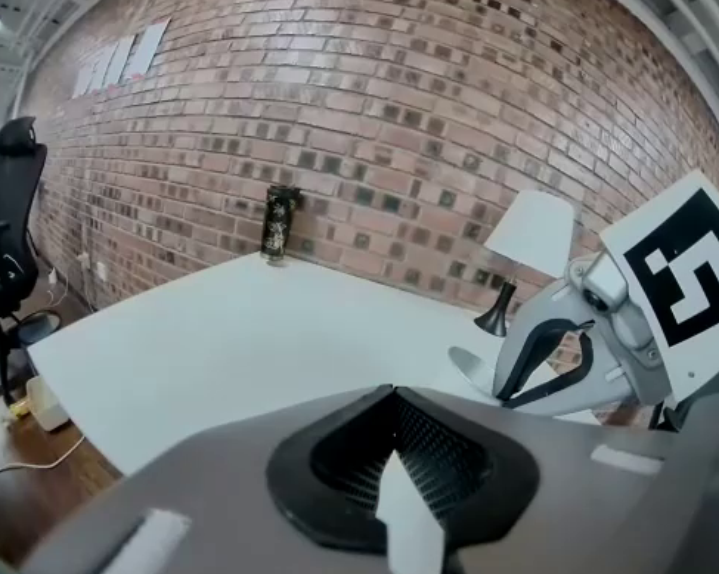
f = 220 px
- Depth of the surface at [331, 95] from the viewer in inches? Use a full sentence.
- Relative to the camera, the surface at [331, 95] sits at a depth of 20.3 in.
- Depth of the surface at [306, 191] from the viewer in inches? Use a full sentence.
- Relative to the camera, the surface at [306, 191] sits at a depth of 24.0 in.
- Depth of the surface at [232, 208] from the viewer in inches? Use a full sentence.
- Relative to the camera, the surface at [232, 208] sits at a depth of 26.0 in.
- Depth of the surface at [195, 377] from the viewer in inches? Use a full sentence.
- Relative to the camera, the surface at [195, 377] sits at a depth of 8.3 in.
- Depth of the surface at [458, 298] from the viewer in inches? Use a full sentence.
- Relative to the camera, the surface at [458, 298] sits at a depth of 25.2 in.
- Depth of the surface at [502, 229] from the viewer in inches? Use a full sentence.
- Relative to the camera, the surface at [502, 229] sits at a depth of 17.4 in.
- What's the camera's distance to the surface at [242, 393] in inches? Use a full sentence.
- The surface at [242, 393] lies at roughly 8.5 in from the camera.
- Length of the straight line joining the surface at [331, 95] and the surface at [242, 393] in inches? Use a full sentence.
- Taking depth into account, the surface at [331, 95] and the surface at [242, 393] are 28.3 in apart.
